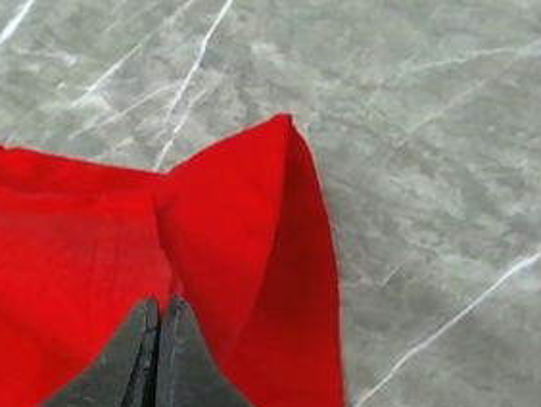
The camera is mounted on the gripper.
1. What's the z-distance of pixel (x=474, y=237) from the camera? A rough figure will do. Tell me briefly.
34 centimeters.
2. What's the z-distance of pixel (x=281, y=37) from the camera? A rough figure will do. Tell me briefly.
38 centimeters.
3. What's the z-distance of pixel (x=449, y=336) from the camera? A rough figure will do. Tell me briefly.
33 centimeters.
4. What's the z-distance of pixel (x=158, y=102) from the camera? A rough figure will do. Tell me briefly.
37 centimeters.
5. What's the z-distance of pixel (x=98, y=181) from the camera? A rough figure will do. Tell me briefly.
35 centimeters.
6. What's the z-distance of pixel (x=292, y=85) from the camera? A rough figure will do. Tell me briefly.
37 centimeters.
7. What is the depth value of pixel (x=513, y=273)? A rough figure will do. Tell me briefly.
About 34 centimeters from the camera.
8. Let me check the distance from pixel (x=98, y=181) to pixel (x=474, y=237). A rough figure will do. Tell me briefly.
~17 centimeters
